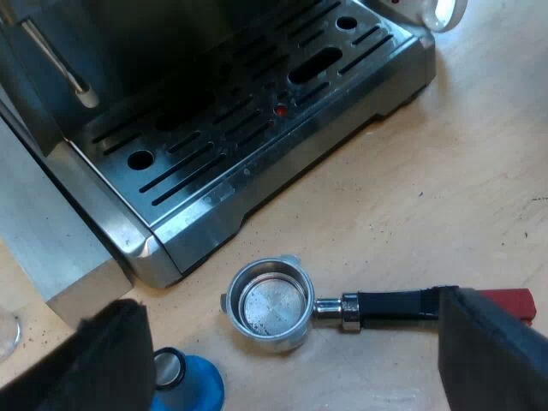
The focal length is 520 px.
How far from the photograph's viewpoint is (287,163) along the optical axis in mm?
403

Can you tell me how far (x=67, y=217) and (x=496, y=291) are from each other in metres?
0.305

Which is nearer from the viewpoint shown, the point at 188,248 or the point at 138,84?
the point at 188,248

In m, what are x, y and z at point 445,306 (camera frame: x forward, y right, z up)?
(0.115, 0.036, -0.020)

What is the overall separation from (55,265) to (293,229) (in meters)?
0.176

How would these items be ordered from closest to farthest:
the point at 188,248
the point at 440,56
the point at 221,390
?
the point at 221,390 → the point at 188,248 → the point at 440,56

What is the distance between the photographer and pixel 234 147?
394 millimetres

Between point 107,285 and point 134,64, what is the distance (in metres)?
0.172

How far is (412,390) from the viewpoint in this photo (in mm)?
350

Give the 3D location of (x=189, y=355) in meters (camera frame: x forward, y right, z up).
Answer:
(0.353, -0.062, -0.093)

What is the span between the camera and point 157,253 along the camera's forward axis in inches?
14.01

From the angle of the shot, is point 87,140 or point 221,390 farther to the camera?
point 87,140

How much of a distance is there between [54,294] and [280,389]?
0.530 ft

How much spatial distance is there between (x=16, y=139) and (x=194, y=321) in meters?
0.202

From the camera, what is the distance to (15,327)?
376 mm

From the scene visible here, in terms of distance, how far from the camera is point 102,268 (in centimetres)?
35.4

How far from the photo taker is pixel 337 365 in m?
0.360

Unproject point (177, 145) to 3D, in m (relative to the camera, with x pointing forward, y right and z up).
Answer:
(0.397, -0.079, 0.056)

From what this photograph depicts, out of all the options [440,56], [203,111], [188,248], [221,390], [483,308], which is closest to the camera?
[483,308]

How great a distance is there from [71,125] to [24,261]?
4.42 inches

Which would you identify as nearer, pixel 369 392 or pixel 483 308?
pixel 483 308

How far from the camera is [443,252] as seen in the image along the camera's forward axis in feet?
1.326

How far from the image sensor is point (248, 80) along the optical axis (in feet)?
1.412
